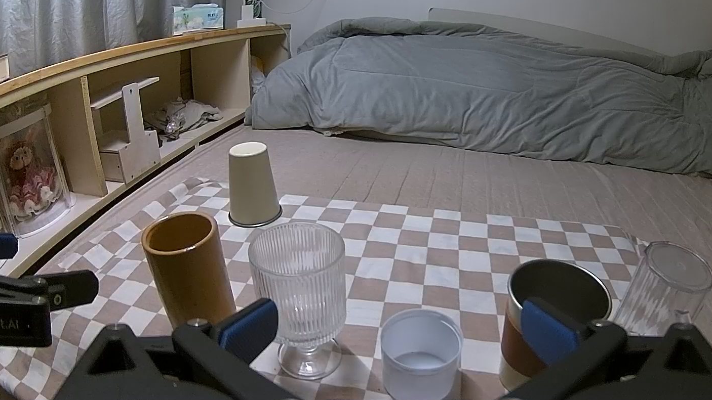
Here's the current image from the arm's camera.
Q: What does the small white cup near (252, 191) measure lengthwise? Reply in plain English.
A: Measured end to end, the small white cup near (252, 191) is approximately 4.8 inches.
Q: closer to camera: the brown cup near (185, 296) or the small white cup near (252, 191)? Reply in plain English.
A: Of the brown cup near (185, 296) and the small white cup near (252, 191), the camera is closer to the brown cup.
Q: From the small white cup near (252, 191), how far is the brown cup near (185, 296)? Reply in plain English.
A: A string stretched from the small white cup near (252, 191) to the brown cup near (185, 296) would measure 10.0 inches.
